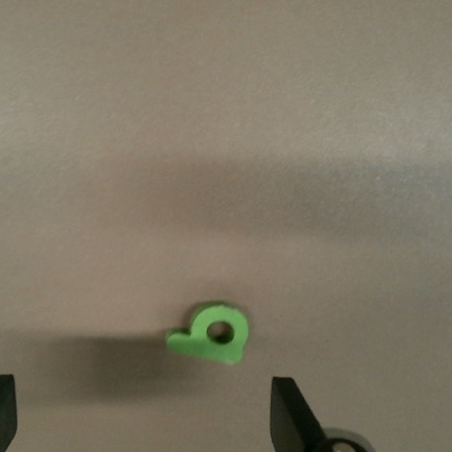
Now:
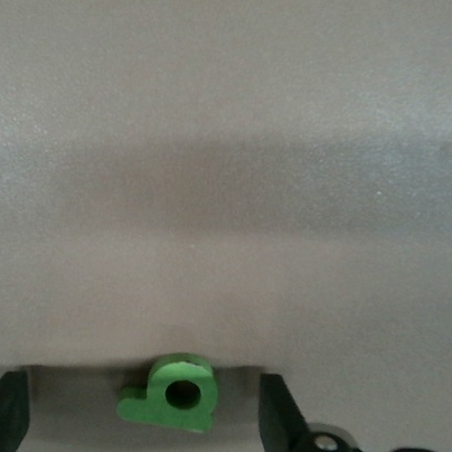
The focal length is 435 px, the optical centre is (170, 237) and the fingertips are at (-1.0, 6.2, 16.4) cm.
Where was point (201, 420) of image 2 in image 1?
[234, 353]
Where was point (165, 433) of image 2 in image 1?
[202, 366]
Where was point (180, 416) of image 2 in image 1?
[217, 350]
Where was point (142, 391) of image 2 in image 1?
[186, 330]
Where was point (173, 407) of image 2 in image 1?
[212, 343]
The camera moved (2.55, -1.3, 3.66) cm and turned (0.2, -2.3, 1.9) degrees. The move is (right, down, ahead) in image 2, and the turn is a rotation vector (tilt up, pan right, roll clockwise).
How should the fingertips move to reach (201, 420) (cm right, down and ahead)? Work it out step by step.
Match in image 1: (234, 353)
Lens distortion: small
Without the rotation = (234, 353) rotated by (-0.2, 2.3, -1.9) degrees = (256, 353)
Disparity in y = 353 - 420 = -67 px
Pixels from centre = 353 - 237 = 116 px
Depth = (focal length · move down - pixels from centre · move ahead) / disparity = (435 · (-1.3) - 116 · 3.66) / (-67) = (-565.5 - 424.56) / (-67) = -990.06 / (-67) = 14.8 cm
Right of the camera = (x - centre x) · depth / focal length = (201 - 170) · 14.8 / 435 = 1.1 cm
Down from the camera = (y - centre y) · depth / focal length = (420 - 237) · 14.8 / 435 = 6.2 cm
Offset = (right, down, depth) - fingertips = (1.1, 6.2, 14.8) - (-1.0, 6.2, 16.4) = (2.1, 0.0, -1.6) cm
Would the fingertips close on that exact spot? maybe
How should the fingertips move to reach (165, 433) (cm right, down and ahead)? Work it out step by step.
Match in image 1: (202, 366)
Lens distortion: small
Without the rotation = (202, 366) rotated by (-0.2, 2.3, -1.9) degrees = (224, 367)
Disparity in y = 367 - 433 = -66 px
Pixels from centre = 367 - 237 = 130 px
Depth = (focal length · move down - pixels from centre · move ahead) / disparity = (435 · (-1.3) - 130 · 3.66) / (-66) = (-565.5 - 475.8) / (-66) = -1041.3 / (-66) = 15.8 cm
Right of the camera = (x - centre x) · depth / focal length = (165 - 170) · 15.8 / 435 = -0.2 cm
Down from the camera = (y - centre y) · depth / focal length = (433 - 237) · 15.8 / 435 = 7.1 cm
Offset = (right, down, depth) - fingertips = (-0.2, 7.1, 15.8) - (-1.0, 6.2, 16.4) = (0.8, 0.9, -0.6) cm
Would the fingertips close on that exact spot? yes
